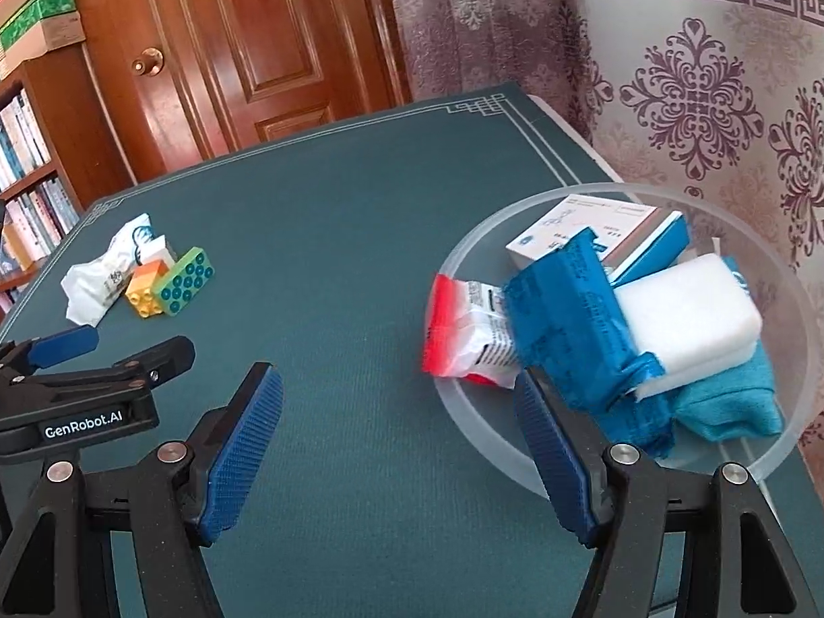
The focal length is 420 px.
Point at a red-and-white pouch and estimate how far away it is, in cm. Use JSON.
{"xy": [465, 329], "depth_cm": 18.4}
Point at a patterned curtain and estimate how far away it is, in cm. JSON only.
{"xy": [732, 86], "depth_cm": 23.4}
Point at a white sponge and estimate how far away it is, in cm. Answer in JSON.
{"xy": [688, 319], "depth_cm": 13.1}
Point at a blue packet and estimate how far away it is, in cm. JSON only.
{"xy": [577, 315], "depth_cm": 14.9}
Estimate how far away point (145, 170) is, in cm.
97.9
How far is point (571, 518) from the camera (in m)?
0.07
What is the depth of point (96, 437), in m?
0.12
